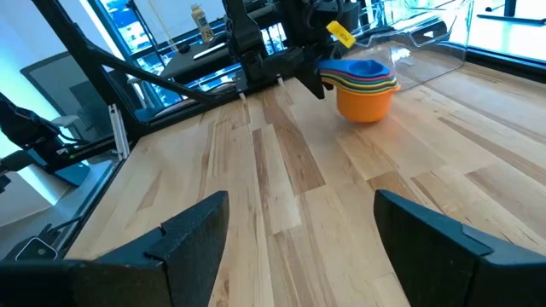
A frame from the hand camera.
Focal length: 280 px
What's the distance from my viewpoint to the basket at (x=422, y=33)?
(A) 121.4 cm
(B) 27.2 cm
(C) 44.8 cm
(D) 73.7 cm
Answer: (C) 44.8 cm
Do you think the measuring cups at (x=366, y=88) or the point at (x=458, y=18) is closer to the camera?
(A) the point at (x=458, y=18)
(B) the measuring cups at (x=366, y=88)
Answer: (B) the measuring cups at (x=366, y=88)
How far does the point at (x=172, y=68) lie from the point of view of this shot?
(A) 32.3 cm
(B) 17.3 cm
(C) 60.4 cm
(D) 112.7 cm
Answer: (D) 112.7 cm
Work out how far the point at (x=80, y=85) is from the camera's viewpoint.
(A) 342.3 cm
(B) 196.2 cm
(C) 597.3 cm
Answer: (B) 196.2 cm
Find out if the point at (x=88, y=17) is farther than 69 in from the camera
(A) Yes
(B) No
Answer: (A) Yes
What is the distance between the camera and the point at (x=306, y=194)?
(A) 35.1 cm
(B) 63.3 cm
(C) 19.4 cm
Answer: (A) 35.1 cm
